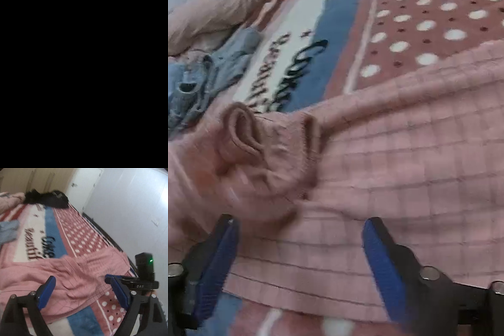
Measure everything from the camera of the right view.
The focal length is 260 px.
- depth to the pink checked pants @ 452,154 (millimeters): 137
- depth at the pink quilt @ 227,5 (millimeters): 732
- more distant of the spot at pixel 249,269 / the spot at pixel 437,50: spot at pixel 437,50
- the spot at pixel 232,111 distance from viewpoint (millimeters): 161
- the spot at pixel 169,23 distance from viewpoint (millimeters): 685
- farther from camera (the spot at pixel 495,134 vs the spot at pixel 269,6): spot at pixel 269,6
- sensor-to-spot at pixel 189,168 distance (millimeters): 155
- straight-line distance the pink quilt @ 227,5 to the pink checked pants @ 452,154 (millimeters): 925
